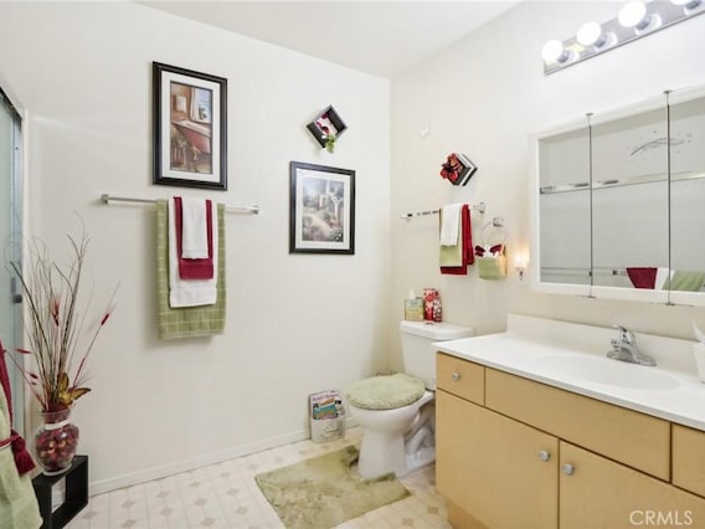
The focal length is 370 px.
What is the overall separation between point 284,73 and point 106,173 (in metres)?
1.19

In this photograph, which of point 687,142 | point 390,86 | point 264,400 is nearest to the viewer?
point 687,142

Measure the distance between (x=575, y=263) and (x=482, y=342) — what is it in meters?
0.52

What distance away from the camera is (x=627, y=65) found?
1.47 metres

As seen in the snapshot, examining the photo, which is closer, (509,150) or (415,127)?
(509,150)

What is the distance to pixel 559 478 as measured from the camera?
1151 mm

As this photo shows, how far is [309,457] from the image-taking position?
2.17 metres

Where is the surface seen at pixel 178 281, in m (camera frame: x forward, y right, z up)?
(1.93, -0.91, -0.09)

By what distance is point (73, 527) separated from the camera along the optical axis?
5.23ft

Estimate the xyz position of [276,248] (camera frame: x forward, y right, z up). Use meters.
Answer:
(2.31, -0.48, 0.10)

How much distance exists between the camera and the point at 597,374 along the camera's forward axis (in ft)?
4.59

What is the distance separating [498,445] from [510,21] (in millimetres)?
2008

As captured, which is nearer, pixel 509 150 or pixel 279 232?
pixel 509 150

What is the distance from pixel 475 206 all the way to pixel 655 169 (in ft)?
2.68

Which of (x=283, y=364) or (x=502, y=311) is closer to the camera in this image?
(x=502, y=311)

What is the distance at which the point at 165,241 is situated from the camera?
75.1 inches

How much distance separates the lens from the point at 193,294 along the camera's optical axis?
196 centimetres

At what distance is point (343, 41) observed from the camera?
2232 millimetres

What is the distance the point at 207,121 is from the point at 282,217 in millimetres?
680

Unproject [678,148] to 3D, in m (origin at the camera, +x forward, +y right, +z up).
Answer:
(1.31, 1.15, 0.41)

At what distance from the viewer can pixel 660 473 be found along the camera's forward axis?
93 centimetres

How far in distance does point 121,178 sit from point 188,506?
1635mm

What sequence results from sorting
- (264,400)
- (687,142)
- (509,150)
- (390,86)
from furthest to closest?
(390,86) → (264,400) → (509,150) → (687,142)
